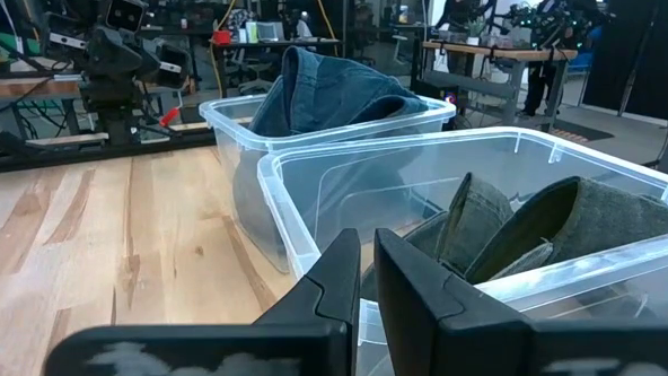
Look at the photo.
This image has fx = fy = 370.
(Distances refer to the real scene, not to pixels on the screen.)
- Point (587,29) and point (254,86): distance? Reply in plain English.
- Just about 365.9 cm.
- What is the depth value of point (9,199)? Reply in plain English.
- 52.2 cm from the camera.
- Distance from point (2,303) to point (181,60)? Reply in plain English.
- 39.9 cm or so.
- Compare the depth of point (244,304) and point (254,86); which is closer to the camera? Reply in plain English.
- Point (244,304) is nearer the lens.
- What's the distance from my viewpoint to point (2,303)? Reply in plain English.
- 33.9 cm from the camera.
